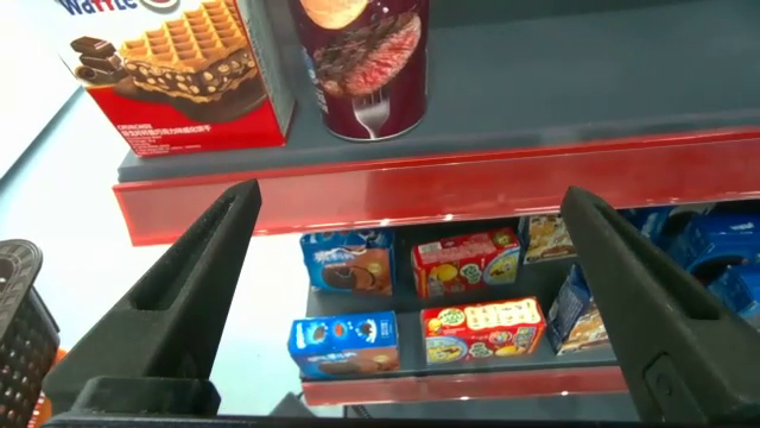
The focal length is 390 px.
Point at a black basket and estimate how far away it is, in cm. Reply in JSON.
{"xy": [27, 325], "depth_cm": 24.5}
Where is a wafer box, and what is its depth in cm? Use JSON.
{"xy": [172, 60], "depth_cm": 18.6}
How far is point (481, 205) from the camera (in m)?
0.232
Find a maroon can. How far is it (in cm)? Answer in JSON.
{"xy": [362, 36], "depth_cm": 17.8}
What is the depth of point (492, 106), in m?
0.235
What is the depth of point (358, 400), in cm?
50.4
